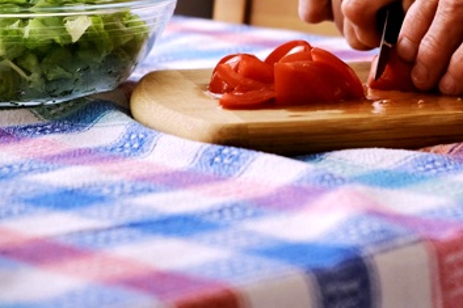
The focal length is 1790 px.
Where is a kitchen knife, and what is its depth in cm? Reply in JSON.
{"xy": [388, 33], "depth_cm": 106.4}
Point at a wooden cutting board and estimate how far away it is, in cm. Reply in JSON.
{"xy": [422, 114], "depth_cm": 93.5}
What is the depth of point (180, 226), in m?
0.78
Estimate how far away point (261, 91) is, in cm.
96.9
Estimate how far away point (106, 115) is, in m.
0.97
